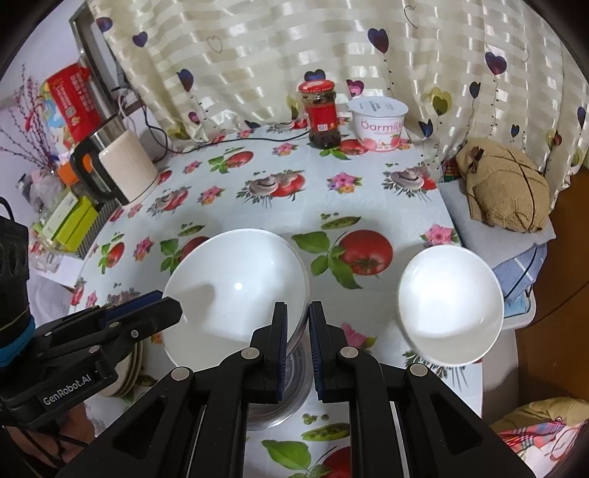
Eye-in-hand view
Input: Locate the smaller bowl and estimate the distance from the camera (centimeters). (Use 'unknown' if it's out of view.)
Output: <451, 305>, 18.7 centimeters
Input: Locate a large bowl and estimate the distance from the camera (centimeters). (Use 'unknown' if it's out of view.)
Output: <236, 291>, 17.9 centimeters
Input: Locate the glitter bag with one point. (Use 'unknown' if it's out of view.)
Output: unknown
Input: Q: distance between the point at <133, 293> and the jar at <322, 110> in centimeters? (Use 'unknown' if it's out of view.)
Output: 45.4 centimeters
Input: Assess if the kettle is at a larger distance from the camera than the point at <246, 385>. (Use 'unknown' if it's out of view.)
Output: yes
